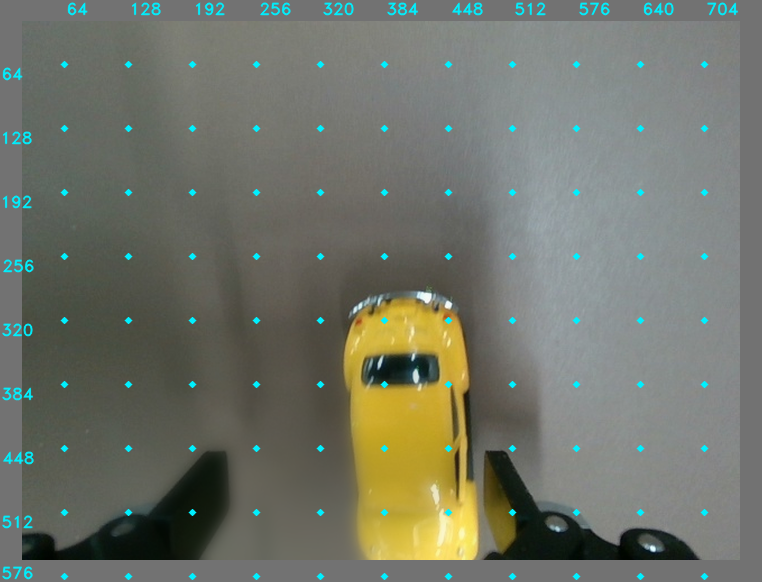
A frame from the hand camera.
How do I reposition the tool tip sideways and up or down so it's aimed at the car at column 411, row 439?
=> 0.019 m right, 0.020 m up
